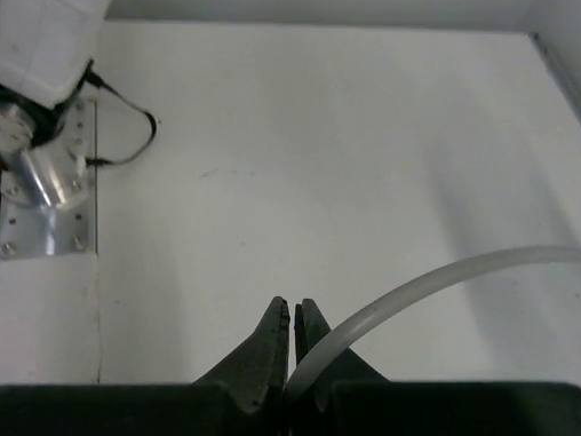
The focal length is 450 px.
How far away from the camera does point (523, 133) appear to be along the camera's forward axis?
65.0 cm

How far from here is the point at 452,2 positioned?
2.679 ft

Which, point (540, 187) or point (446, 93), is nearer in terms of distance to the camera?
point (540, 187)

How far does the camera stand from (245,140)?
1.803ft

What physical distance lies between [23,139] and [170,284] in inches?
7.09

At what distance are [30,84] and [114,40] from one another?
0.964ft

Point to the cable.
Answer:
[472, 268]

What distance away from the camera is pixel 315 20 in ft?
2.603

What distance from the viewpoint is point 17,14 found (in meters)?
0.294

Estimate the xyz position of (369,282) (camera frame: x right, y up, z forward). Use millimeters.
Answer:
(86, -70, 485)

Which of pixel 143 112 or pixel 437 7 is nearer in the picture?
pixel 143 112

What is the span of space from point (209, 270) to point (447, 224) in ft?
0.950

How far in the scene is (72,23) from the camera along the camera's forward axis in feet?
0.971

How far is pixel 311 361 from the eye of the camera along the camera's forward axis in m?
0.089

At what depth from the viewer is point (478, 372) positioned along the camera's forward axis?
0.456 meters

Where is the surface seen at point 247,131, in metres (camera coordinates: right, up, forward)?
(-0.052, 0.106, 0.557)

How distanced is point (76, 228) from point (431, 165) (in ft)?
1.401

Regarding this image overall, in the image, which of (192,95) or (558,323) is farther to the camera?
(192,95)
